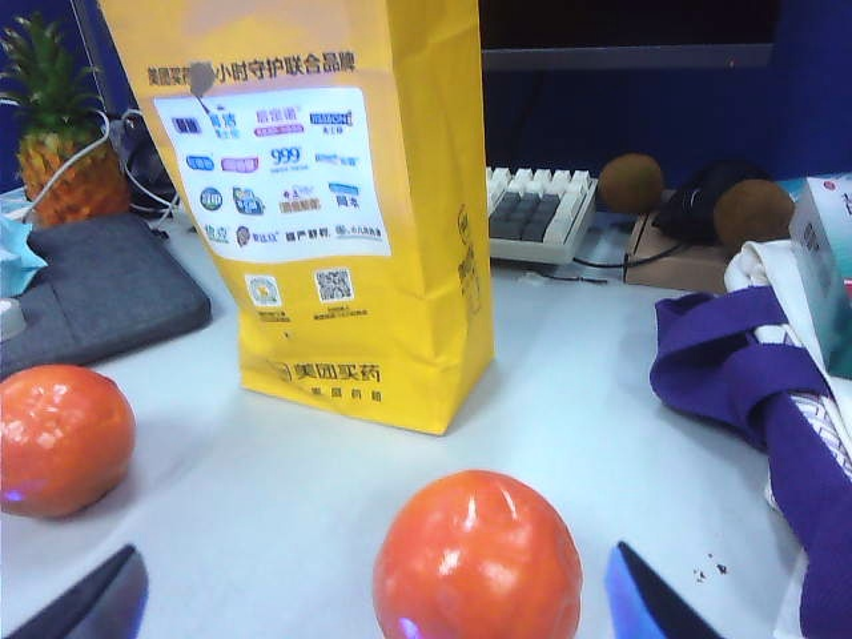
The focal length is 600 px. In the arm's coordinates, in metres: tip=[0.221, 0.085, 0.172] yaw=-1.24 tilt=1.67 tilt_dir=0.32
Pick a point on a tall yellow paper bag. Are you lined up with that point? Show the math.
Tall yellow paper bag: pixel (350, 200)
Spot straight below the gripper: below the picture
Gap right in the picture: about -0.037 m
Gap up in the picture: about 0.226 m
Picture right, in the arm's axes = (cos(yaw), sin(yaw)) = (cos(-1.24), sin(-1.24)) = (0.325, -0.946)
Picture up, in the arm's axes = (-sin(yaw), cos(yaw)) = (0.946, 0.325)
Move = gap right * picture right + gap up * picture up = -0.037 * (0.325, -0.946) + 0.226 * (0.946, 0.325) = (0.202, 0.108) m
Goal = tip + move = (0.221, 0.085) + (0.202, 0.108) = (0.423, 0.193) m
Distance to move = sqrt(0.202^2 + 0.108^2) = 0.229 m
Lined up (within 0.02 m)? 0.229 >= 0.02, so no
